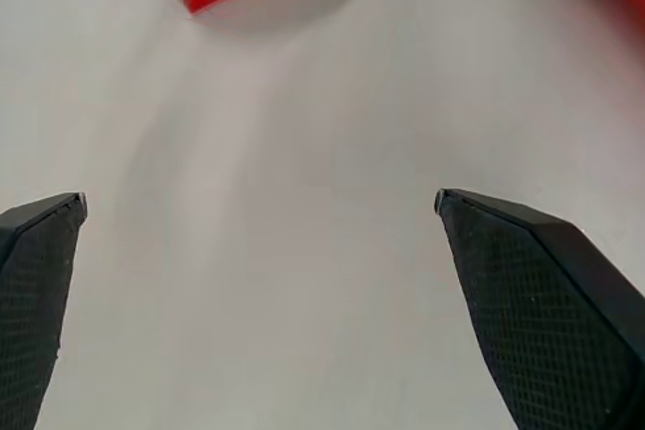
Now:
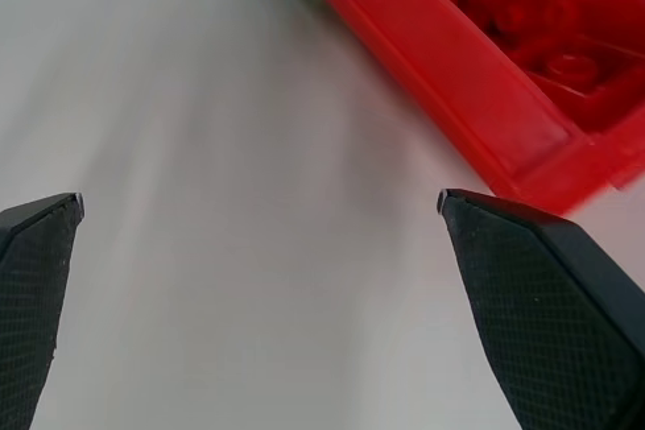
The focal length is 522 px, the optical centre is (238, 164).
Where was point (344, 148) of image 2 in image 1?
[563, 112]
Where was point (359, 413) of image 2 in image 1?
hidden
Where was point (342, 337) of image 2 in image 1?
hidden
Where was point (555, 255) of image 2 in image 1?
on the gripper
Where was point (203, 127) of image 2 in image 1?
[396, 79]
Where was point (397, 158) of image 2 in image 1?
[631, 128]
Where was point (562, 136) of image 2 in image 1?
out of view
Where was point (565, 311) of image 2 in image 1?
on the gripper
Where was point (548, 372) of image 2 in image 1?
on the gripper
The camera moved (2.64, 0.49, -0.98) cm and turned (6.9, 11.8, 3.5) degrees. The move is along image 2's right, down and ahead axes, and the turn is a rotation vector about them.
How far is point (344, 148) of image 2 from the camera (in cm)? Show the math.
In image 1: (563, 112)
Lens distortion: small
Corrected for the turn = (563, 112) rotated by (-6.9, -11.8, -3.5) degrees = (426, 162)
Parallax in x = 426 − 344 = 82 px
Pixels from centre = 426 − 238 = 188 px
Depth = (focal length × move right − pixels from centre × move ahead) ÷ parallax = (522 × 2.64 − 188 × (-0.98)) ÷ 82 = (1378.08 − (-184.24)) ÷ 82 = 1562.32 ÷ 82 = 19.1 cm
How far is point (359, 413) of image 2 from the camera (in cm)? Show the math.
In image 1: hidden, so can't triangulate
Depth by eye ≈ 13.3 cm
